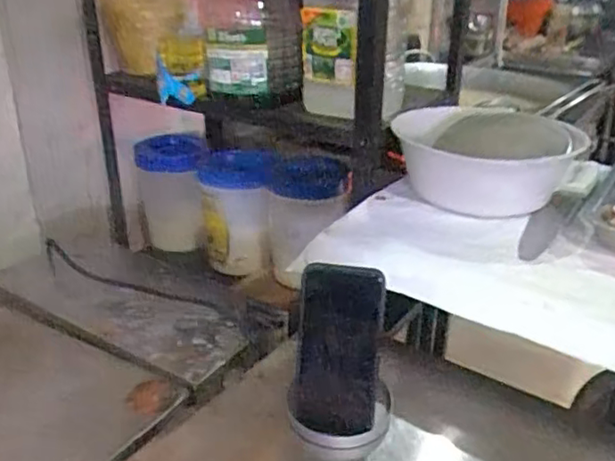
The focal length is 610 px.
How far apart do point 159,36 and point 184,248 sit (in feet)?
1.532

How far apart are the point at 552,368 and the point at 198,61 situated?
69.2cm

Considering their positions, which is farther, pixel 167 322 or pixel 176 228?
pixel 176 228

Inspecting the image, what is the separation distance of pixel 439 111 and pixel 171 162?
2.273 feet

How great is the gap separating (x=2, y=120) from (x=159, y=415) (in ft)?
1.960

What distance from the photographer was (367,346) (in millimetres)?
648

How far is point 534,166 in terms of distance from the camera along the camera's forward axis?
0.827 m

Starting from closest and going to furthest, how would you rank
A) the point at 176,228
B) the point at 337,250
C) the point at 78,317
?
the point at 337,250, the point at 78,317, the point at 176,228

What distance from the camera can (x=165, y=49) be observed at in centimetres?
106.7

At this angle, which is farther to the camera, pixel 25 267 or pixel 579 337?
pixel 25 267

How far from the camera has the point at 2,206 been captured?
1043 mm

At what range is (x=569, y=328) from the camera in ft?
2.071

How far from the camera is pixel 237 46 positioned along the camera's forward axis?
979mm

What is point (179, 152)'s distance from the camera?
4.650 feet

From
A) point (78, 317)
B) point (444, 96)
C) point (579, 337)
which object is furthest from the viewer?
point (444, 96)

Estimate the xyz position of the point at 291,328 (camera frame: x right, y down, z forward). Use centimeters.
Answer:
(-2.1, 12.8, 79.6)

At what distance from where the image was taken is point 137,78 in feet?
3.798

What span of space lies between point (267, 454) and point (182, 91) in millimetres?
663

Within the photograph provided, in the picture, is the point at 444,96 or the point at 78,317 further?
the point at 444,96

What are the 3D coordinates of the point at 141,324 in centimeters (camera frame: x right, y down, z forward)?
(-22.5, 12.8, 83.4)

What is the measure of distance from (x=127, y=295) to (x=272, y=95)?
1.311 ft

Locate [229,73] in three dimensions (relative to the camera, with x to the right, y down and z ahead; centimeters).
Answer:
(-12.2, -24.6, 96.3)

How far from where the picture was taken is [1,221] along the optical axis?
1047 mm
